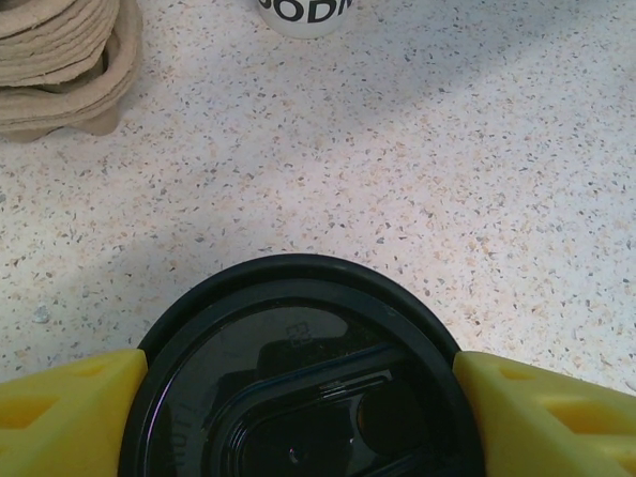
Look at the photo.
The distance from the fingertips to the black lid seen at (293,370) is 0.6 cm.
